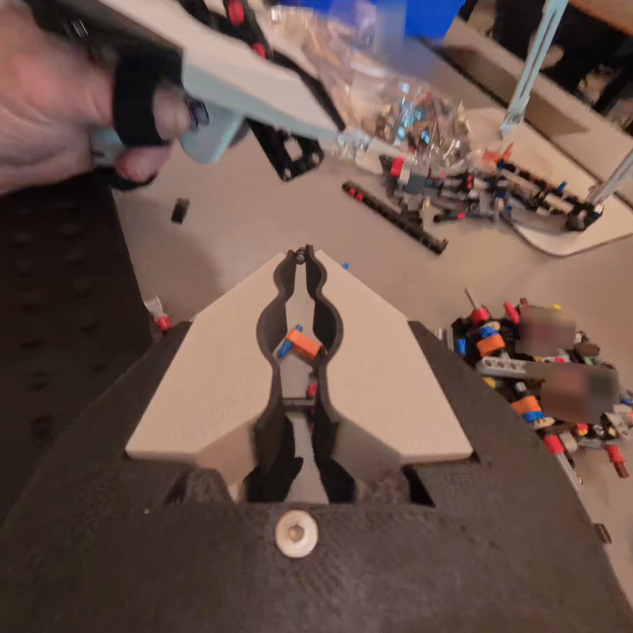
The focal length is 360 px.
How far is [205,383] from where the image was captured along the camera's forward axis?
0.077 m

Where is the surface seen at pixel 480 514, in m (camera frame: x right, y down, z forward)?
(0.025, 0.030, 0.059)

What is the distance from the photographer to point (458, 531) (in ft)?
0.176

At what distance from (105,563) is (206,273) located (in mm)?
200

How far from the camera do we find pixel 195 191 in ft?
0.877

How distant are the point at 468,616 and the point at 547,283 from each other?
0.318 m

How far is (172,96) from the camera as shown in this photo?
14.1 centimetres

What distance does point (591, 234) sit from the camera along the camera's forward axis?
1.155ft

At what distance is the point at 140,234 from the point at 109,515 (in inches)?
8.60

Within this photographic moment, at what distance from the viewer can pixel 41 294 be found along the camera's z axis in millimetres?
178

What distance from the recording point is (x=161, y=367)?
80 millimetres

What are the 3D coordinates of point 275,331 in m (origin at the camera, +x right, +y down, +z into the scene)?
(-0.012, 0.004, 0.103)

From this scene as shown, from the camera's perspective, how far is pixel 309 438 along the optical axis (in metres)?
0.196

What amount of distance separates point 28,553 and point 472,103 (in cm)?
57.9

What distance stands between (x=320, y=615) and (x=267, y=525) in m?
0.012

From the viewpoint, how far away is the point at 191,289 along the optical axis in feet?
0.734

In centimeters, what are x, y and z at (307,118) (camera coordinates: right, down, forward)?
(-0.4, -8.2, 13.9)
